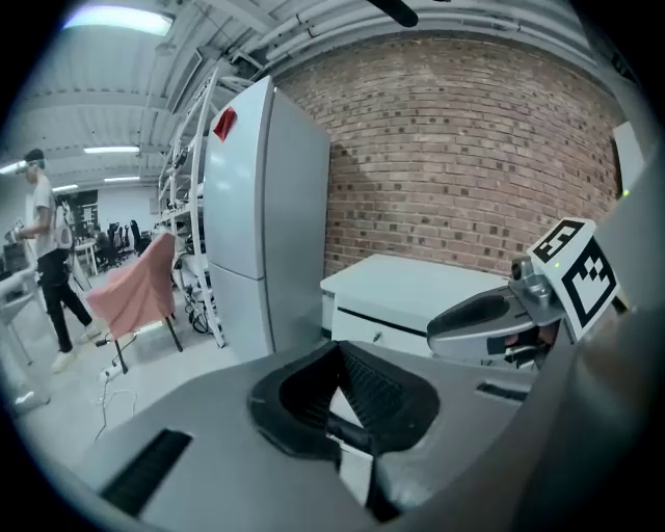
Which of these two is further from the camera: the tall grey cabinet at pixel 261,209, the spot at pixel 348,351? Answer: tall grey cabinet at pixel 261,209
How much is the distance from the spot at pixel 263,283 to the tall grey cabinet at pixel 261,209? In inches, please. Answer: 11.5
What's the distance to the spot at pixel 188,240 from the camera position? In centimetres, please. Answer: 111.8
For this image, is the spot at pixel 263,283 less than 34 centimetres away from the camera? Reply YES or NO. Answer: NO.
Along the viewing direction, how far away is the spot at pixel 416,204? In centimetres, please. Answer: 77.2
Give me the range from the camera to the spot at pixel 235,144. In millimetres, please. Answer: 486
